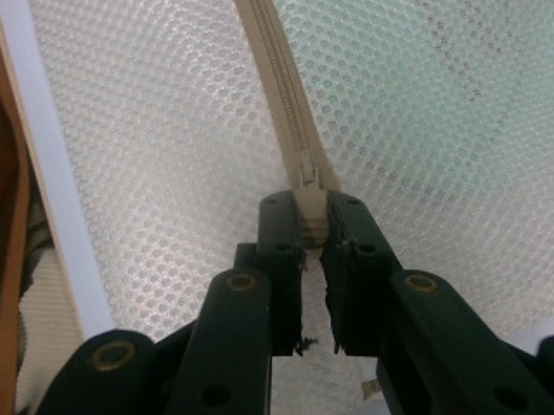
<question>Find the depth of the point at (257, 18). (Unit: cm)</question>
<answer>~14.5 cm</answer>
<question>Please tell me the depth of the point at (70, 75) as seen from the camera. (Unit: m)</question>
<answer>~0.144 m</answer>
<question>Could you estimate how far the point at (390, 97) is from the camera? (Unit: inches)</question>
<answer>~5.9 in</answer>
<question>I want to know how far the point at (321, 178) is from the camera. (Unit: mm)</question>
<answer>~121 mm</answer>
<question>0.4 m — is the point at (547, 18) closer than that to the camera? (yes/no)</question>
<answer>Yes</answer>
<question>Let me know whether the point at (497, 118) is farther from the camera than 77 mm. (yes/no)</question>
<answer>Yes</answer>
